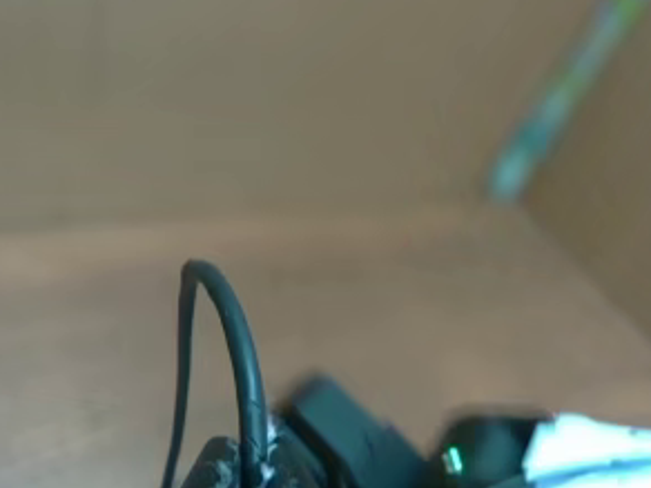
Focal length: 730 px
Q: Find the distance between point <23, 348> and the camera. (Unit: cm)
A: Estimated at 65.1cm.
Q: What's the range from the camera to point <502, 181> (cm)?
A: Estimated at 119.8cm.
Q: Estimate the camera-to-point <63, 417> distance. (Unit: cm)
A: Somewhere near 61.6cm.
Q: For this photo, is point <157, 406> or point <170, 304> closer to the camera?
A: Pretty sure it's point <157, 406>.
